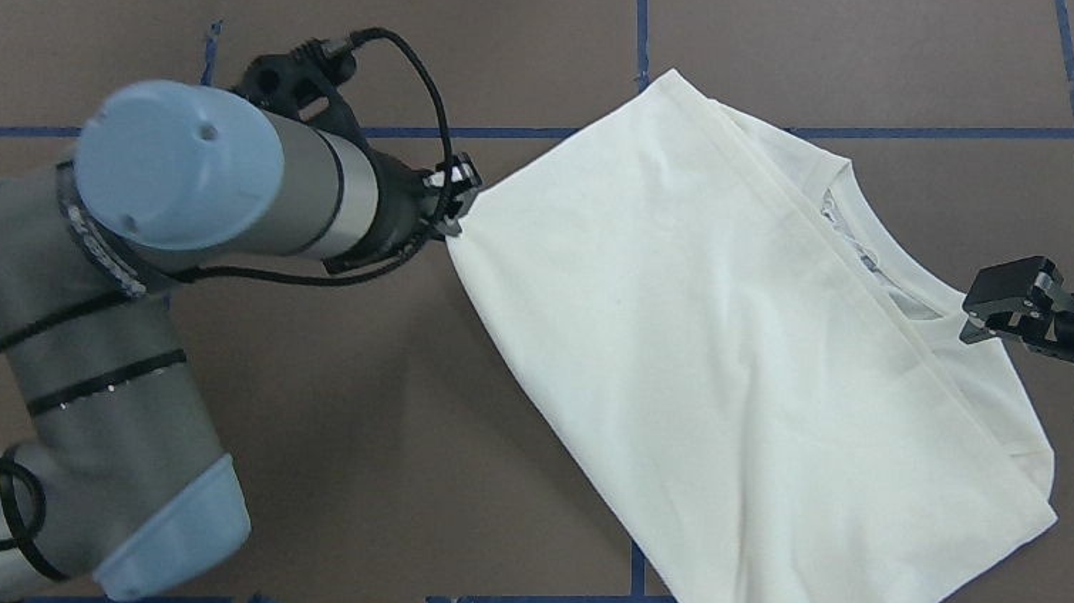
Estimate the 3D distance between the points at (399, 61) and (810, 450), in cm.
51.3
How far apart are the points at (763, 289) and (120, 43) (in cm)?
63.9
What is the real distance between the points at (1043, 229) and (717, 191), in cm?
28.7
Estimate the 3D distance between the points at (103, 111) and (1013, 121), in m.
0.73
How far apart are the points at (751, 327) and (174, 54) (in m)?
0.59
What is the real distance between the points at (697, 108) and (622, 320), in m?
0.21
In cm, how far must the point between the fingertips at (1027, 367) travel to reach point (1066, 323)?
10.4
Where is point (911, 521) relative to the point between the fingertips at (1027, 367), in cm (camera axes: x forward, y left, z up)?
12.2, 4.5, -13.2
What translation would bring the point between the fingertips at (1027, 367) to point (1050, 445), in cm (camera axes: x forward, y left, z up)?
15.3, -7.4, -8.0
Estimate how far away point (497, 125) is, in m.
0.90
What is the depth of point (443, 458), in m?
0.80
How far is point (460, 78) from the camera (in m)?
0.92
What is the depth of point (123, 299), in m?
0.49
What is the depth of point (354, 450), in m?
0.80
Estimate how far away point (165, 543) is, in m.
0.48
